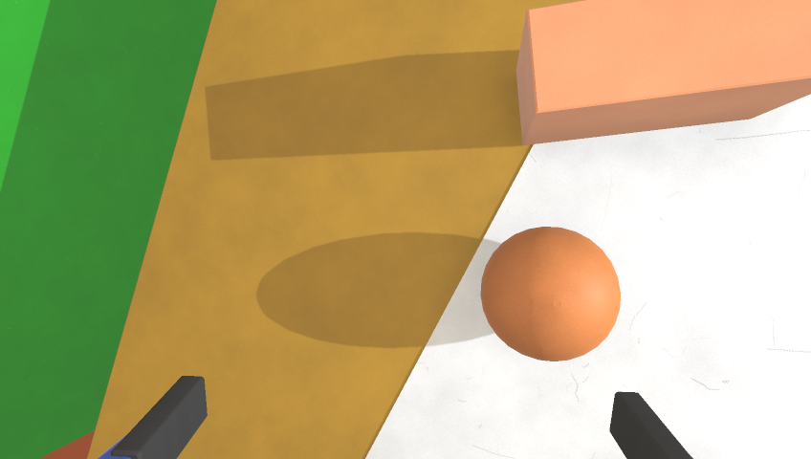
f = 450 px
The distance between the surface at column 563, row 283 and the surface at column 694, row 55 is 0.10 meters.
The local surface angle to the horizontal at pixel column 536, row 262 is 36 deg.
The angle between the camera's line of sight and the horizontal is 80 deg.
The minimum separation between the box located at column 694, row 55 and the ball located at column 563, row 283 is 0.05 meters.
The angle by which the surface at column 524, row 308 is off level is 23 deg.
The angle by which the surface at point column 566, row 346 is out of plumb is 51 deg.
